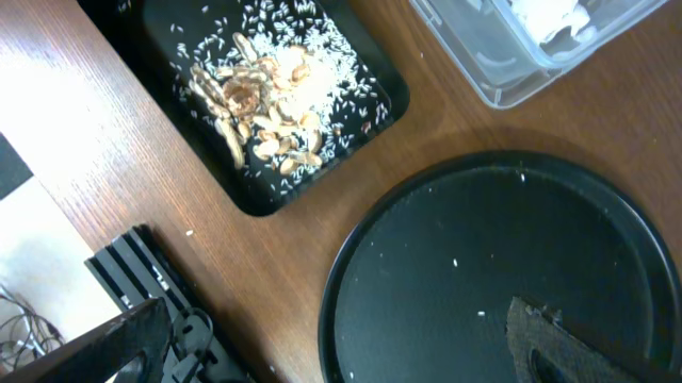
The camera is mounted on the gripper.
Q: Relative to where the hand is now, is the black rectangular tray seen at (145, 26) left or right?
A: Left, judging by the image.
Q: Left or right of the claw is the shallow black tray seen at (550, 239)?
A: Right, as far as I can tell.
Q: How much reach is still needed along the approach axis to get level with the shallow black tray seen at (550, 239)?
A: 22.9 cm.
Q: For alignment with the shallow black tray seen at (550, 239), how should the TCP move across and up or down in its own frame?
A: Shift 21.7 cm to the right and 12.9 cm down.
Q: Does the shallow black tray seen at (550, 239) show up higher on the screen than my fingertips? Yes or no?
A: Yes.
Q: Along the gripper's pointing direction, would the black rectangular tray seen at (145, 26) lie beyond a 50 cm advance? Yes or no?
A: no
